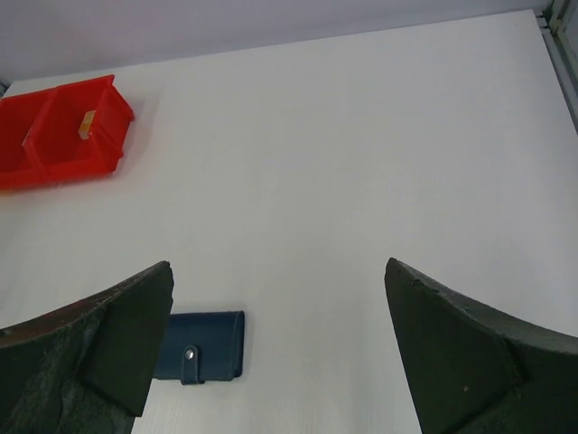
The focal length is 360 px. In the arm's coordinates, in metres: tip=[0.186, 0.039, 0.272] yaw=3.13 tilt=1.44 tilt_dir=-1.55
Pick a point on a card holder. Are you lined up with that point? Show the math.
Card holder: at (201, 347)
Going straight down, the gripper lands at: (341, 373)
Offset right in the image: about -0.152 m
Offset up in the image: about 0.029 m
Image right, in the arm's axes = (cos(yaw), sin(yaw)) = (cos(3.13), sin(3.13)) = (-1.000, 0.012)
Image up, in the arm's axes = (-sin(yaw), cos(yaw)) = (-0.012, -1.000)
Move = offset right * image right + offset up * image up = -0.152 * (-1.000, 0.012) + 0.029 * (-0.012, -1.000) = (0.152, -0.031) m
Target = tip + move = (0.186, 0.039) + (0.152, -0.031) = (0.338, 0.008) m
Distance to move = sqrt(0.152^2 + (-0.031)^2) = 0.155 m
Lined up (within 0.02 m)? 0.155 >= 0.02, so no
